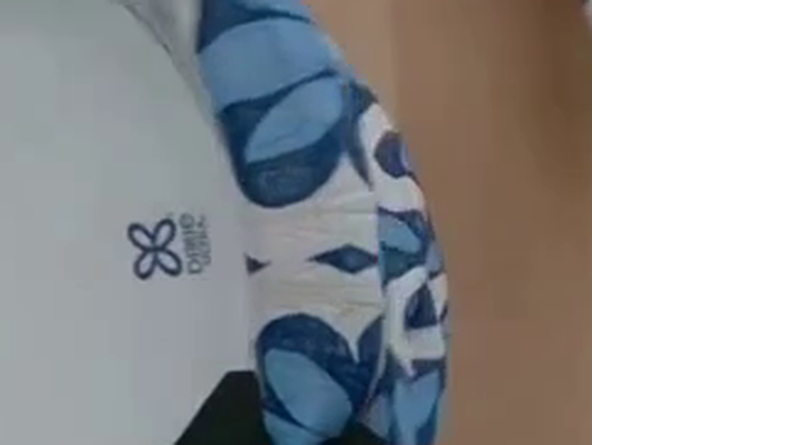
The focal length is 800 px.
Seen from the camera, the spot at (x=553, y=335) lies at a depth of 23.3cm.
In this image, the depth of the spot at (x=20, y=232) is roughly 14.7cm.
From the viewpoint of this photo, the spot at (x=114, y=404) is 14.4cm away.
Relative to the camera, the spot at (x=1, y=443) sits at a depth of 15.1cm.
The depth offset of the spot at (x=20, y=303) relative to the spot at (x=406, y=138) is -9.5cm.
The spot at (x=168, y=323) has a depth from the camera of 13.9cm.
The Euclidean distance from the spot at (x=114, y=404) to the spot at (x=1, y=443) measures 2.8cm.
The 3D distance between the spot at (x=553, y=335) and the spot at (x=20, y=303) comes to 15.0cm.
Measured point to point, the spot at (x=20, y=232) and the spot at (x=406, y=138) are 13.0cm apart.
